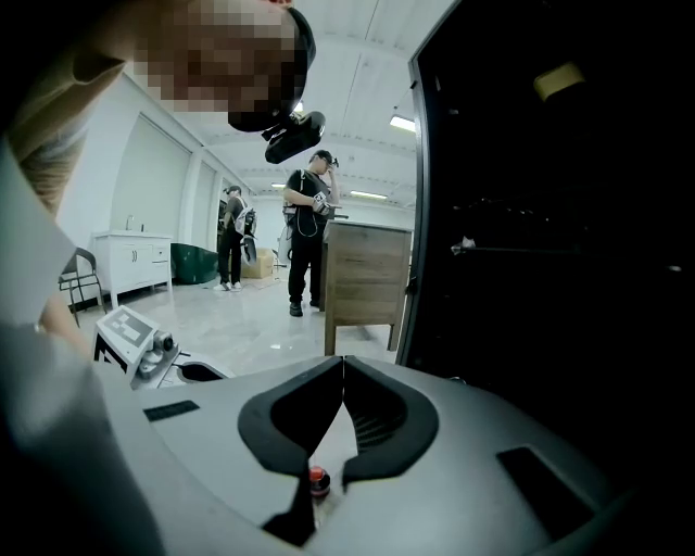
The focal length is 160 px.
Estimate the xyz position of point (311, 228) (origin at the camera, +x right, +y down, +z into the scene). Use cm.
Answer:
(-35.7, -43.0, 148.0)

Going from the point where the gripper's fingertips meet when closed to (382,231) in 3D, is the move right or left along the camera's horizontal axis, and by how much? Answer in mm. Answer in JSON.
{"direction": "right", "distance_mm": 189}

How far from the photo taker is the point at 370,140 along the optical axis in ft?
9.678

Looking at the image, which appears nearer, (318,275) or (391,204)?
(318,275)

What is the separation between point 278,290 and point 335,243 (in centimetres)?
211.6

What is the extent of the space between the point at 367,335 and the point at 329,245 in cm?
77.0

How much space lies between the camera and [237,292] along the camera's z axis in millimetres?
2186

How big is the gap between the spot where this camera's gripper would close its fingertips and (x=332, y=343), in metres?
0.849

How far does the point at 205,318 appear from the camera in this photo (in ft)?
3.875

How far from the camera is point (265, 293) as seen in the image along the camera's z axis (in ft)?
7.565

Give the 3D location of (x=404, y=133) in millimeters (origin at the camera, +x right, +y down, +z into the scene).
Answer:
(1084, -2776, 2527)

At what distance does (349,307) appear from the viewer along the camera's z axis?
0.850m

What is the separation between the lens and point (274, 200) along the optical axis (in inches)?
188.66

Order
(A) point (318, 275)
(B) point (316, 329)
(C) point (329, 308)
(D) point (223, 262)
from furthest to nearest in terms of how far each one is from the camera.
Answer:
(D) point (223, 262), (A) point (318, 275), (B) point (316, 329), (C) point (329, 308)

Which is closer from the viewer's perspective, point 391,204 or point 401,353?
point 401,353

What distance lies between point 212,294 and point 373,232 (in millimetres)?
2378

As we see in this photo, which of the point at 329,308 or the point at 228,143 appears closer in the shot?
the point at 329,308

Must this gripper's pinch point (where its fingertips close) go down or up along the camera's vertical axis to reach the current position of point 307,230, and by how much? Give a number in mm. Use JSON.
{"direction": "up", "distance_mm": 462}

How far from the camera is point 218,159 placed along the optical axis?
3127mm

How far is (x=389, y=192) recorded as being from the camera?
4.645 m

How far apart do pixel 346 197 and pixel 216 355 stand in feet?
16.420

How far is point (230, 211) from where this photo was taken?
82.76 inches

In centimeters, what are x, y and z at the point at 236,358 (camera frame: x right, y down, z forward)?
(-65.3, 48.9, 77.5)

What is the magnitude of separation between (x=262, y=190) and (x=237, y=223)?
11.628 feet

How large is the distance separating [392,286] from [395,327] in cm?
27.1

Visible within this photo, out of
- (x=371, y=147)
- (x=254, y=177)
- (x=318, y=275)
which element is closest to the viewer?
(x=318, y=275)

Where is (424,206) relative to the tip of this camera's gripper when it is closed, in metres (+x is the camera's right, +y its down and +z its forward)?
(0.122, -0.157, 0.122)
